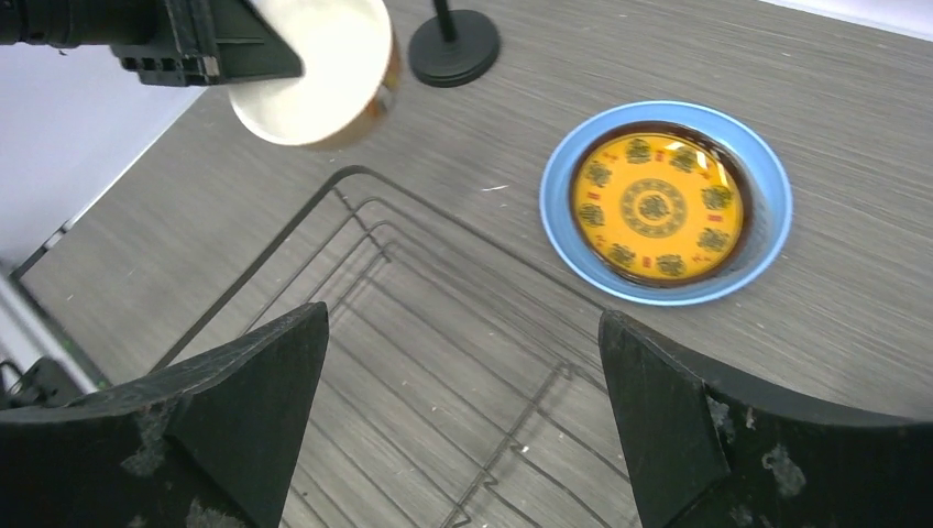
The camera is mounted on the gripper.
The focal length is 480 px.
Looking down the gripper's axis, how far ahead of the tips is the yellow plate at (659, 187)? 23 cm.
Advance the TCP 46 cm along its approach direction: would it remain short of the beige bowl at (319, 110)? No.
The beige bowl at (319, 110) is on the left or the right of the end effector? Left.
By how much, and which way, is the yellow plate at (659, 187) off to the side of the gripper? 17 cm to the right.
